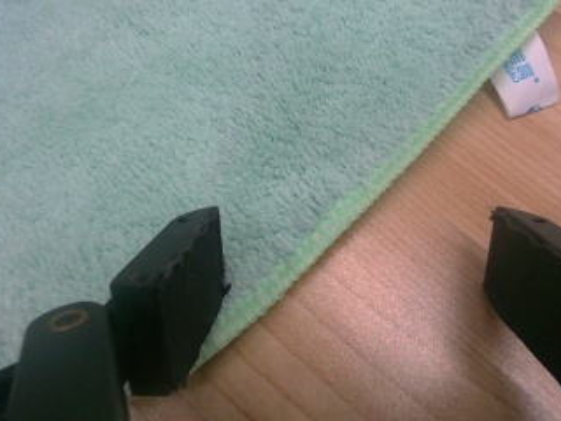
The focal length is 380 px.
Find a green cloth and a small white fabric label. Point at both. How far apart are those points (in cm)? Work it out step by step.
Green cloth: at (146, 109), depth ≈ 11.7 cm
Small white fabric label: at (525, 81), depth ≈ 12.9 cm
Difference in the image plane ≈ 12.4 cm
Depth difference = 12.9 − 11.7 = 1.2 cm
Straight-line distance = √(difference in the image plane² + depth difference²) = √(12.4² + 1.2²) = 12.5 cm
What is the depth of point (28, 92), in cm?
12.3
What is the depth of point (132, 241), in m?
0.097
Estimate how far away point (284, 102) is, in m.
0.115
